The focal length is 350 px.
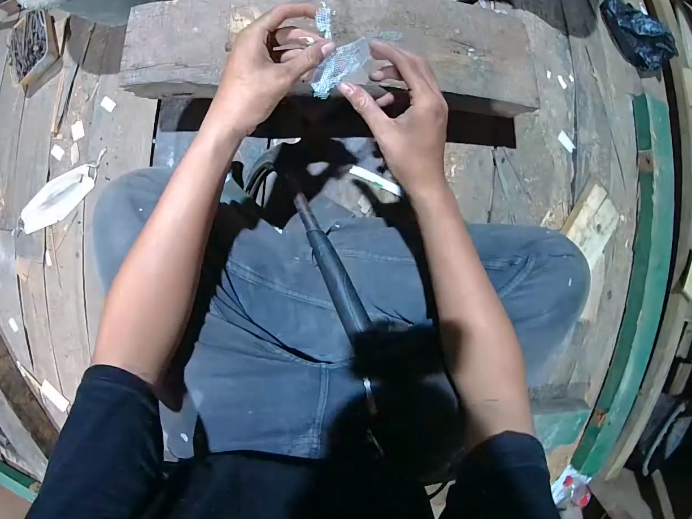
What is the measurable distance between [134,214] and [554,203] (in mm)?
671

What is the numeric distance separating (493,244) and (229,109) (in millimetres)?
314

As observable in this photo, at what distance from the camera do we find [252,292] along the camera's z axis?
0.363m

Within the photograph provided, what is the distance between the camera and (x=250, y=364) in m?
0.336

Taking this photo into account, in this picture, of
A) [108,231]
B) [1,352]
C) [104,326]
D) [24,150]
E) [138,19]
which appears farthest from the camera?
[1,352]

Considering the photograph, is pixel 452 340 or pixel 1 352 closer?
pixel 452 340

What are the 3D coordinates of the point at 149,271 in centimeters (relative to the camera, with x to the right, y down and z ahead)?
(-15.1, 1.1, 23.7)

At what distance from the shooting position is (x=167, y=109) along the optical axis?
47.0 centimetres

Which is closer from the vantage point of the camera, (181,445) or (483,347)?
(483,347)

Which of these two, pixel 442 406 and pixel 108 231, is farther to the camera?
pixel 442 406

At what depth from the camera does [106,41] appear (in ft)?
1.408

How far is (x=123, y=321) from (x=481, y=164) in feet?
1.807

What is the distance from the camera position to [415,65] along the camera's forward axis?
276 millimetres

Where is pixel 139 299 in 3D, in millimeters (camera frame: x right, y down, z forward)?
(-160, 33, 235)

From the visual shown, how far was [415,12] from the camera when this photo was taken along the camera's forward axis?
1.173 feet

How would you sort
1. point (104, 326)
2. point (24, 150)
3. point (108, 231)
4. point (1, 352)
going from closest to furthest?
point (104, 326) < point (108, 231) < point (24, 150) < point (1, 352)

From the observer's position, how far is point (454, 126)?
511 millimetres

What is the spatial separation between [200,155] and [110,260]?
15.0 centimetres

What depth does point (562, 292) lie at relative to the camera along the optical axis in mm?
333

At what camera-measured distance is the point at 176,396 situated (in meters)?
0.319

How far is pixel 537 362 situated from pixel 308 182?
406 millimetres

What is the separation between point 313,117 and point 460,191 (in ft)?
0.873

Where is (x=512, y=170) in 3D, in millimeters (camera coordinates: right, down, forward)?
(298, -150, 547)
